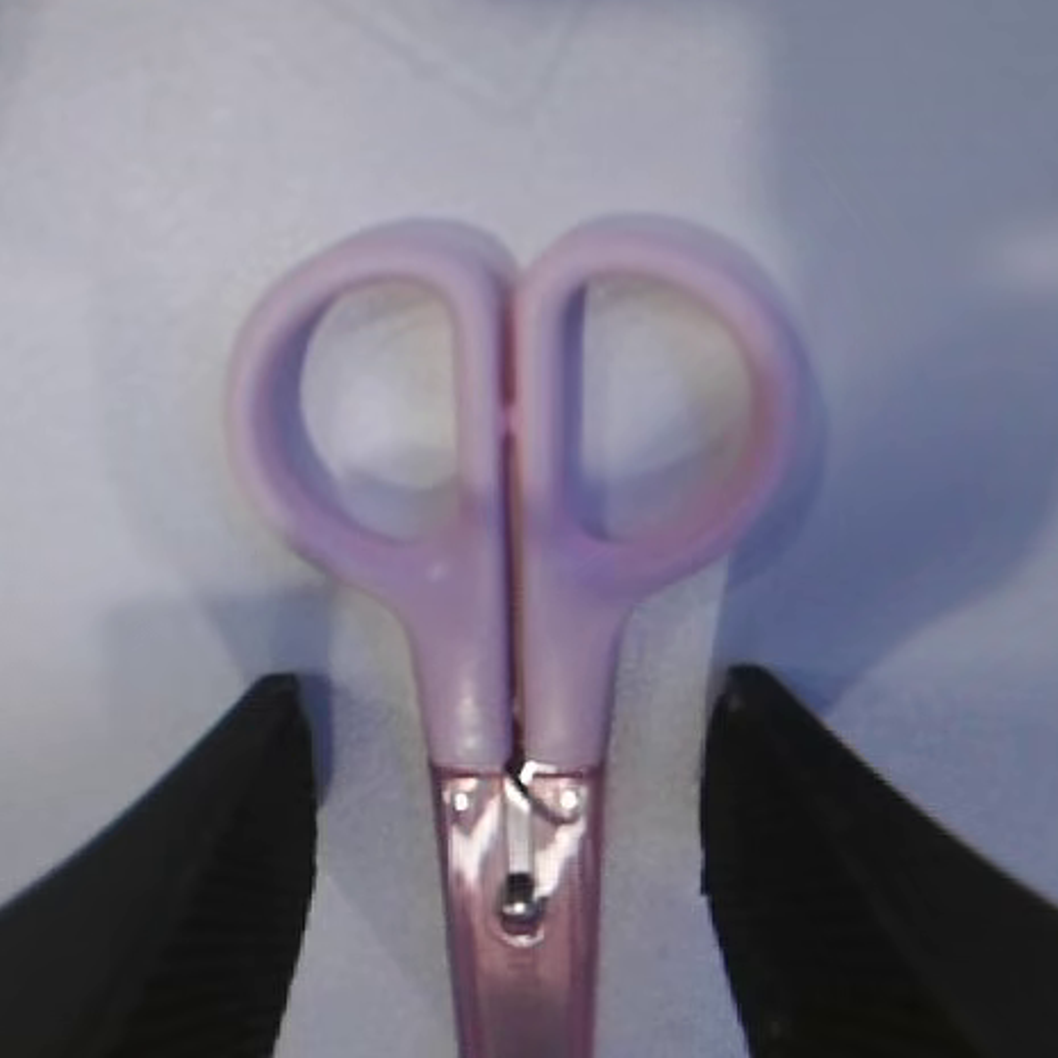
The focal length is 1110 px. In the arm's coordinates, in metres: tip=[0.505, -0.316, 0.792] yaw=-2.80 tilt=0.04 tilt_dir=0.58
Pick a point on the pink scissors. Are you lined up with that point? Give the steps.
Pink scissors: pixel (515, 626)
Going straight down, the gripper lands at: (504, 704)
Error right in the picture ≈ 0.001 m
Error up in the picture ≈ 0.012 m
Picture right, in the arm's axes = (cos(yaw), sin(yaw)) = (cos(-2.80), sin(-2.80)) = (-0.942, -0.335)
Picture up, in the arm's axes = (-sin(yaw), cos(yaw)) = (0.335, -0.942)
Move = error right × picture right + error up × picture up = 0.001 × (-0.942, -0.335) + 0.012 × (0.335, -0.942) = (0.003, -0.012) m
New position = tip + move = (0.505, -0.316) + (0.003, -0.012) = (0.508, -0.328) m
Length of the move = √(0.003² + (-0.012)²) = 0.012 m
Lined up (within 0.02 m)? 0.012 < 0.02, so yes
